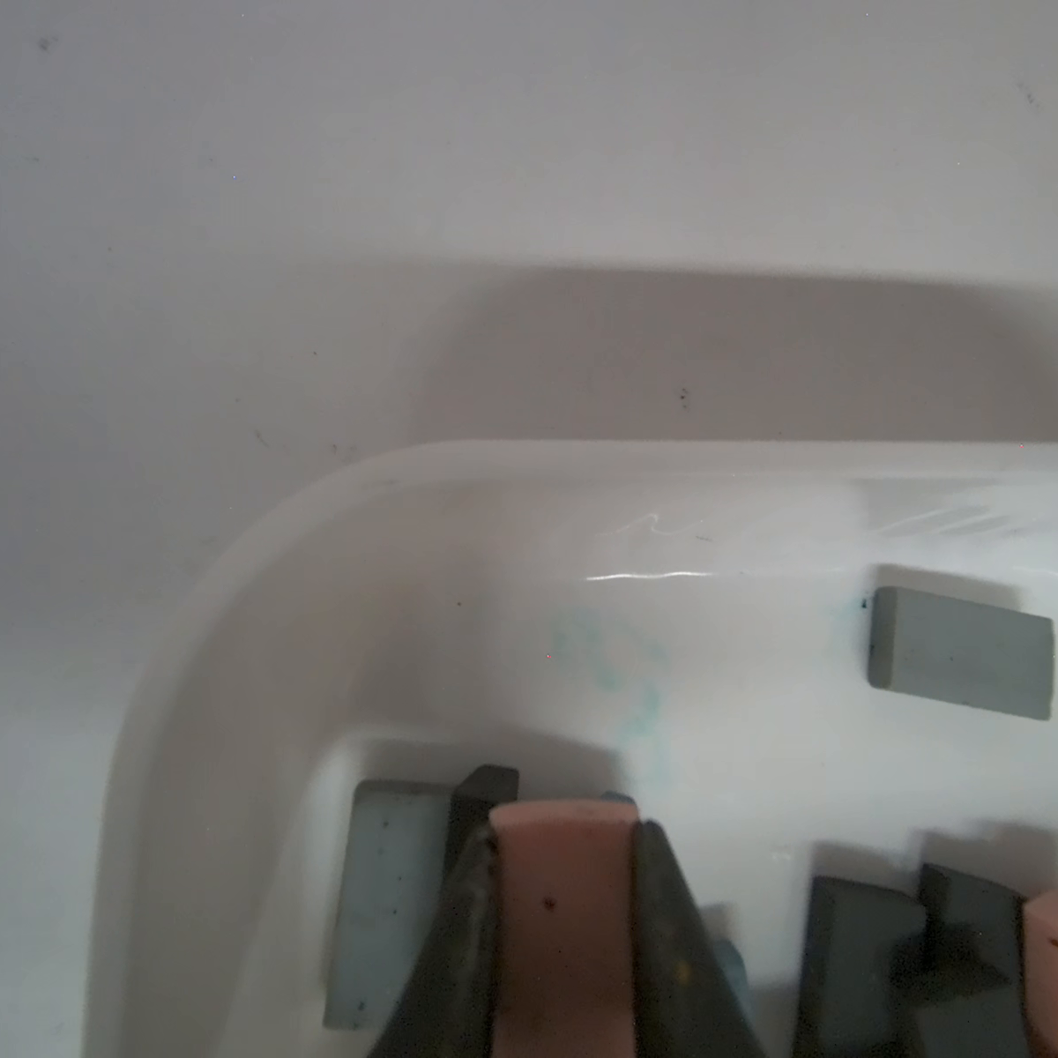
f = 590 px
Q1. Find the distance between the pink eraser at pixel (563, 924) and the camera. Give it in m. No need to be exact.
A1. 0.08m

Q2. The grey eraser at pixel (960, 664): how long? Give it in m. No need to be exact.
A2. 0.05m

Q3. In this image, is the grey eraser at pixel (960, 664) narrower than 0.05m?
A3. Yep

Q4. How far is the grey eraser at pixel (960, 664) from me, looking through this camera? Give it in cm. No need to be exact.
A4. 15cm

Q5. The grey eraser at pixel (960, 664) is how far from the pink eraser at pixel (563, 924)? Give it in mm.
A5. 122mm

